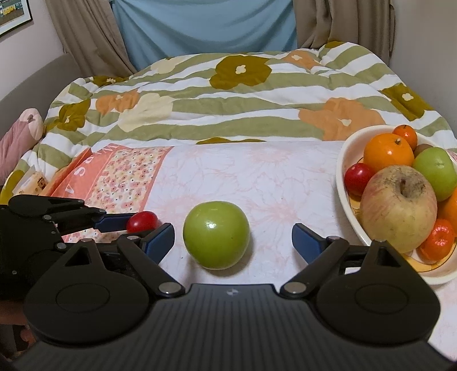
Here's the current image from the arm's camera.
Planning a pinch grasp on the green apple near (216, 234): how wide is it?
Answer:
5.4cm
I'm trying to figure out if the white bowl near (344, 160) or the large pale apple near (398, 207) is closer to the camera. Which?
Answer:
the large pale apple
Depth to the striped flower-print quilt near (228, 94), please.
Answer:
72.8cm
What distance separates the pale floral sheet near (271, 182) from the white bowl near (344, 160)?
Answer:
8.3cm
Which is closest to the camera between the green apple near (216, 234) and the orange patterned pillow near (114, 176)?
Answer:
the green apple
